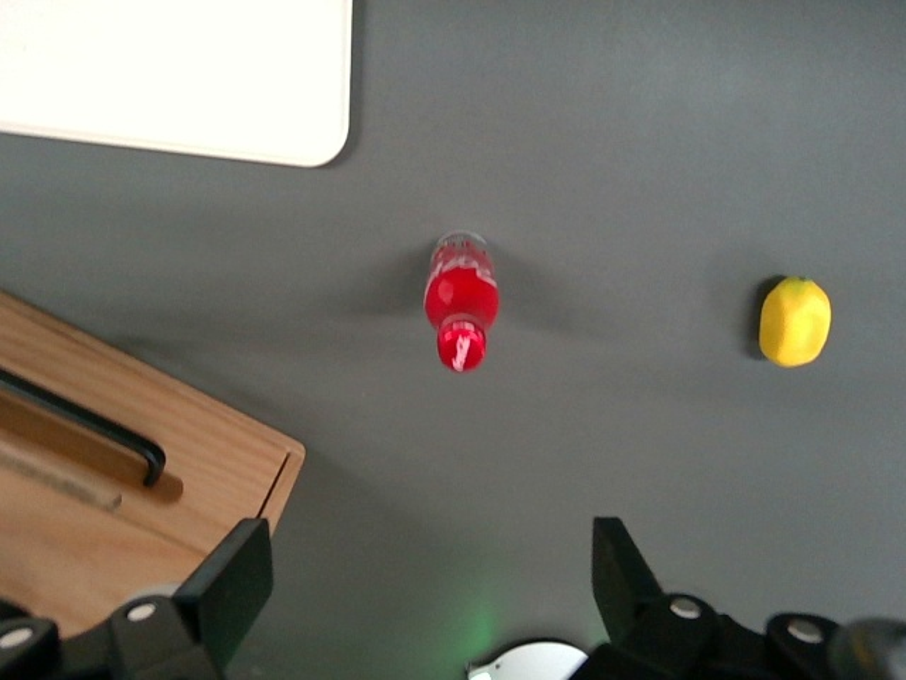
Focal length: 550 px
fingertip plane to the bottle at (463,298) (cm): 19.9
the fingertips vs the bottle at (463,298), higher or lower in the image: lower
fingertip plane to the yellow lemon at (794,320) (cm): 30.8
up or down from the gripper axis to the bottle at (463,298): up
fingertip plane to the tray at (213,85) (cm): 28.3
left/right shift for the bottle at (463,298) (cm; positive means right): 1.1
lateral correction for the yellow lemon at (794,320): right
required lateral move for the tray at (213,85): left
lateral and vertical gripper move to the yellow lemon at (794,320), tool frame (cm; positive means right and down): (29.0, -3.1)
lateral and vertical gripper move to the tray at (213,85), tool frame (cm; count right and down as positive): (-17.8, -21.2)
